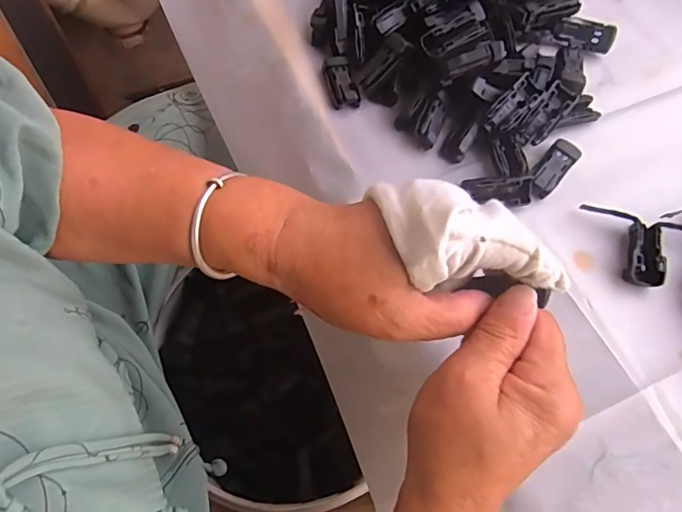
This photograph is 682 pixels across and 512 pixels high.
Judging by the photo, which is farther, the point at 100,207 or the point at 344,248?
the point at 100,207

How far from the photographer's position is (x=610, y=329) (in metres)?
0.319

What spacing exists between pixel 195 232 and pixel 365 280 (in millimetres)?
90

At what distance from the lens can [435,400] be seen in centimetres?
22.1

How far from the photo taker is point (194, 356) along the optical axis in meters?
0.492

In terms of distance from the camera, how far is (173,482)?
0.309m

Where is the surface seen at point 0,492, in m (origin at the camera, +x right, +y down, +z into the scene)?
(-0.123, 0.086, 0.171)

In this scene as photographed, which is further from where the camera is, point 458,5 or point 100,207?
point 458,5

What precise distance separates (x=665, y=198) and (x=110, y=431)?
395mm

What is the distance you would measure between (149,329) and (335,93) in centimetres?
25.9

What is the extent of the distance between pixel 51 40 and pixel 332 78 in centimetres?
46.4

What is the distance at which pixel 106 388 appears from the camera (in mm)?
236

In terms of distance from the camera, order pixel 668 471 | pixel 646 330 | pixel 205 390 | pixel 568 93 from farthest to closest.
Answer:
pixel 205 390
pixel 568 93
pixel 646 330
pixel 668 471

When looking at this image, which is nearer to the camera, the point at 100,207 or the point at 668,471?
the point at 100,207

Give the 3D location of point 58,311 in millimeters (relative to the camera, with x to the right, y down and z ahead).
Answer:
(-144, 28, 243)

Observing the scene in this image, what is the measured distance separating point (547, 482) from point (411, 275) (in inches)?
6.22

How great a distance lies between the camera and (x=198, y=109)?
0.433 metres

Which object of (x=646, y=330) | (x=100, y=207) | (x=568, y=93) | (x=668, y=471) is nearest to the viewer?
(x=100, y=207)

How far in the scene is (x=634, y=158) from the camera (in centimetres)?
37.9

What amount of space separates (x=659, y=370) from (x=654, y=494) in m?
0.071

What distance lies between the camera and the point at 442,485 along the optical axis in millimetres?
214

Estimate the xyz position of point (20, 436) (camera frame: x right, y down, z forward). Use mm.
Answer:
(-131, 74, 193)

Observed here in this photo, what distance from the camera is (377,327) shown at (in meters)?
0.223
